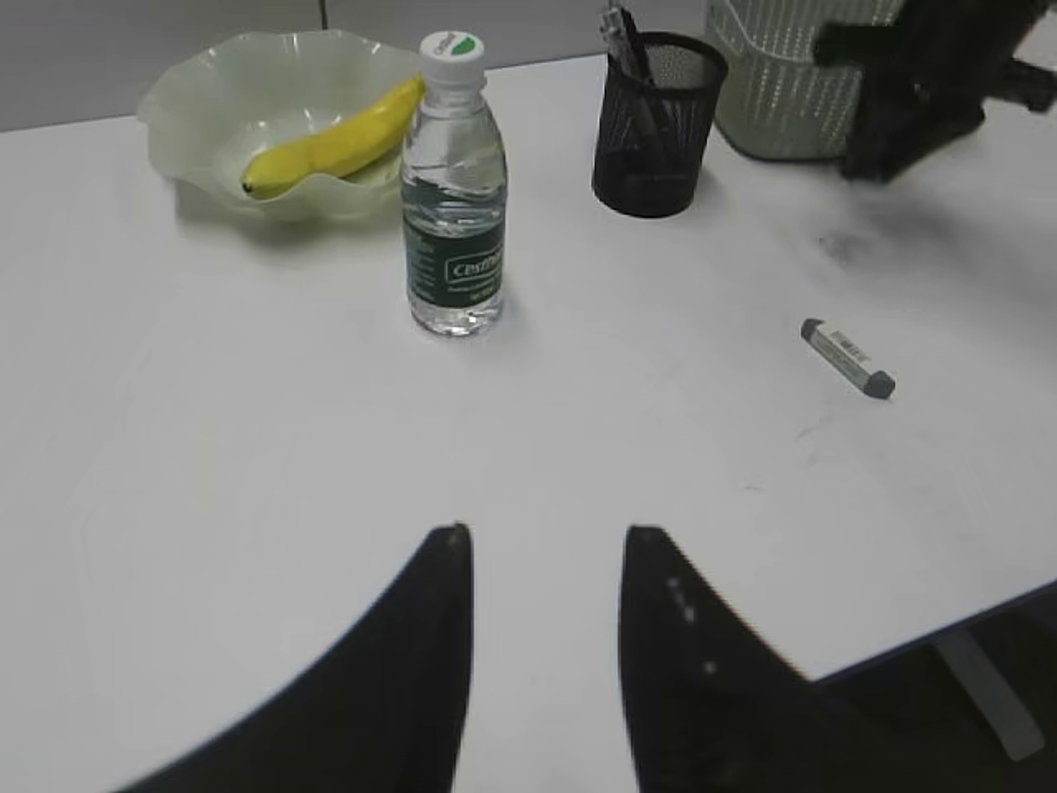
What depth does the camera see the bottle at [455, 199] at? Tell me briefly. Measured from the camera, the bottle at [455, 199] is 42.6 cm away.
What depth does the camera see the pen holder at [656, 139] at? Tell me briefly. Measured from the camera, the pen holder at [656, 139] is 54.6 cm away.
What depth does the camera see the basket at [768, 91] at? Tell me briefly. Measured from the camera, the basket at [768, 91] is 60.0 cm away.
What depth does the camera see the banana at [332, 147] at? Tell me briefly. Measured from the camera, the banana at [332, 147] is 56.1 cm away.
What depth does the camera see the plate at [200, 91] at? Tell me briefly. Measured from the camera, the plate at [200, 91] is 59.2 cm away.
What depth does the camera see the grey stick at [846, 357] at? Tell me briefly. Measured from the camera, the grey stick at [846, 357] is 48.8 cm away.
